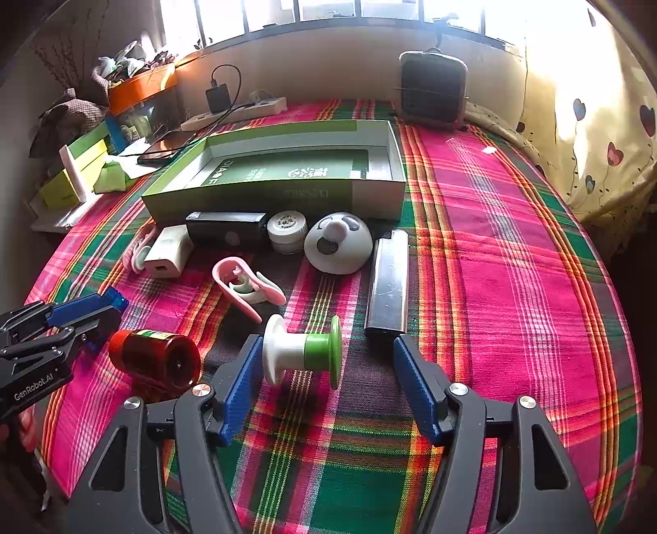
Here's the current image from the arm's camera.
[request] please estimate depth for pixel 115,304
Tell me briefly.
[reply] Roughly 5.6 inches.
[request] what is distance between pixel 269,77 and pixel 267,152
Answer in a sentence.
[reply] It comes to 15.1 inches.
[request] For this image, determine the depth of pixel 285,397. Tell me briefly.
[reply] Close to 4.4 inches.
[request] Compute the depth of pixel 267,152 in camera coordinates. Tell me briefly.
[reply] 11.2 inches, roughly.
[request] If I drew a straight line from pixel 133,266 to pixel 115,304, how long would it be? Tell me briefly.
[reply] Close to 1.4 inches.
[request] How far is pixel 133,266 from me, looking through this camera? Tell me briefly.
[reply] Somewhere near 6.4 inches.
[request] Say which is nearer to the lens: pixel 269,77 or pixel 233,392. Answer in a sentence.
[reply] I'd say pixel 233,392.
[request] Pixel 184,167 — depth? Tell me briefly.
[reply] Around 9.7 inches.
